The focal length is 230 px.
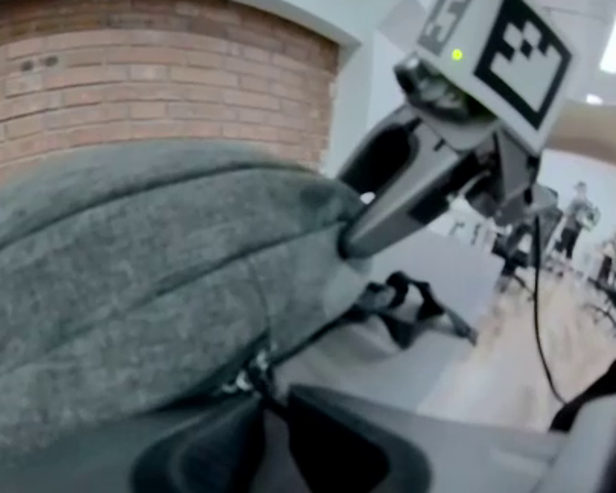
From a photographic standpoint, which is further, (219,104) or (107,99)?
(219,104)

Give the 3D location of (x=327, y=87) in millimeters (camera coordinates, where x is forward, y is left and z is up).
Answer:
(940, -104, 709)

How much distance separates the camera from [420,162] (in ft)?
0.41

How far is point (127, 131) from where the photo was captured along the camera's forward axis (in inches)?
20.29

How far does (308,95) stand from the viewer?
0.89 meters

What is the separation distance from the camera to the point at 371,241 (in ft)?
0.47

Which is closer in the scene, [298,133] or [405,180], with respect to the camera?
[405,180]

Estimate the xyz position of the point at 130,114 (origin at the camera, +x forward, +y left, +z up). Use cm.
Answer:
(50.6, 49.4, 40.4)

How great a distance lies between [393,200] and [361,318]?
12.3 centimetres

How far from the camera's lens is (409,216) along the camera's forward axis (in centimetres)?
13.1

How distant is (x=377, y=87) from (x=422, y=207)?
3.300 ft

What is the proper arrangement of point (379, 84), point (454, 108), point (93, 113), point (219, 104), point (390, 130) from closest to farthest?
point (454, 108), point (390, 130), point (93, 113), point (219, 104), point (379, 84)

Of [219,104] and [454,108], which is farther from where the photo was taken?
[219,104]

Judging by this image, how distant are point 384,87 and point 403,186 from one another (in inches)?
40.68

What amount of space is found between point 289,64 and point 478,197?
944 mm

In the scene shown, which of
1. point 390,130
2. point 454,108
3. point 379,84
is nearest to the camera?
point 454,108

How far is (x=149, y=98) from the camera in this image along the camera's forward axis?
52.7 centimetres

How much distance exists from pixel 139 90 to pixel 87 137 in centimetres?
20.2

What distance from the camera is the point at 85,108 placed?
413 mm

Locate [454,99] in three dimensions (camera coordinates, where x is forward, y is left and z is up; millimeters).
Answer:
(109, -81, 81)

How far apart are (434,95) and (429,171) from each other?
50 mm

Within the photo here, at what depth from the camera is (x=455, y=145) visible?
10.9cm

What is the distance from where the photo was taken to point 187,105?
61.2 centimetres
